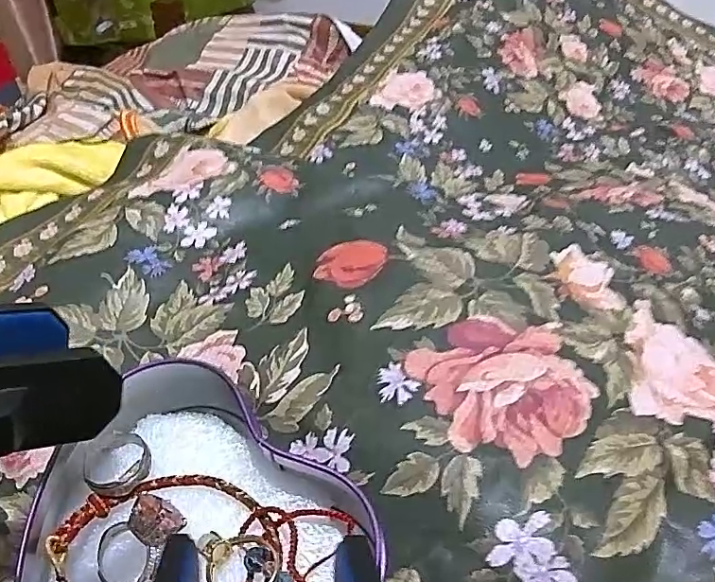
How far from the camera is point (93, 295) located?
0.234 metres

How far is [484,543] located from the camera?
5.84 inches

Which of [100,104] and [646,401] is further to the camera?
[100,104]

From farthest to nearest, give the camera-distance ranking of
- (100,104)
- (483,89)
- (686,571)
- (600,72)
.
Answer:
(100,104), (600,72), (483,89), (686,571)

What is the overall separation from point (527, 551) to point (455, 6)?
1.785 feet

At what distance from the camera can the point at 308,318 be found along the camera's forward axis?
0.714 ft

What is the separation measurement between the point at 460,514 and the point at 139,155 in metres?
0.301

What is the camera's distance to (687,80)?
543 mm

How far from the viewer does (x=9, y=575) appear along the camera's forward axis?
151 millimetres

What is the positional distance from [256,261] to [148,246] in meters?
0.057

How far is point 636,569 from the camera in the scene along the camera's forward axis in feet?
0.466

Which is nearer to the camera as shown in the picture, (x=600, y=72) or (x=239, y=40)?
(x=600, y=72)

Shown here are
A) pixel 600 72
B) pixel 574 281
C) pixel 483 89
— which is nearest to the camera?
pixel 574 281

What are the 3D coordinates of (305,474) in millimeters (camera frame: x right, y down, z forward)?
(-14, 50, 154)

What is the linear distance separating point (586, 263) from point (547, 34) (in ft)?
1.318

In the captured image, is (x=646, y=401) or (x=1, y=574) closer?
(x=1, y=574)

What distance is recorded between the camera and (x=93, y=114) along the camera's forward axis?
2.352ft

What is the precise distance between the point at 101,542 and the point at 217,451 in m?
0.043

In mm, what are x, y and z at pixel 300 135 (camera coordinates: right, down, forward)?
(-43, -127, 463)

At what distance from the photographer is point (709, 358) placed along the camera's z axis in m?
0.203

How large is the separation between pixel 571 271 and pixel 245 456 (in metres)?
0.149

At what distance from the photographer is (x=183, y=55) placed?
0.975 m

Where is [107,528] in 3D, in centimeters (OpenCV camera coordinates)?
(-6.9, 6.5, 14.2)
